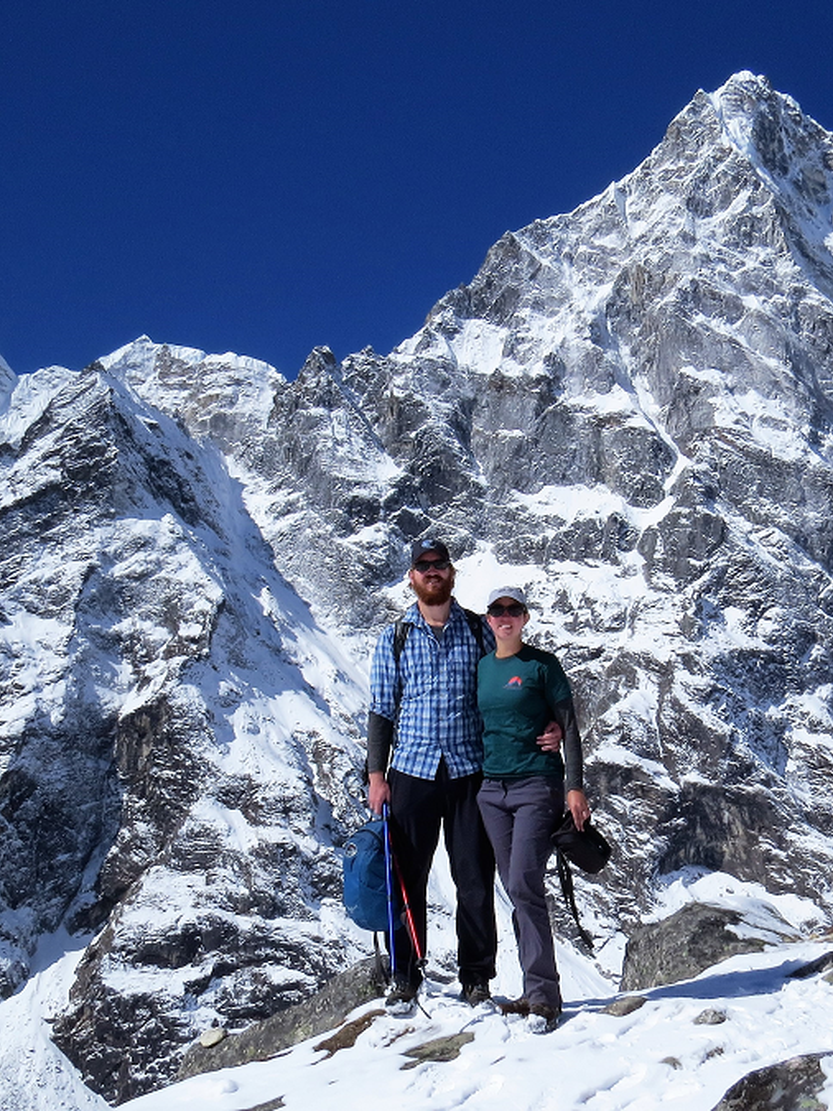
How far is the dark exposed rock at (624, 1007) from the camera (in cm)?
807.8
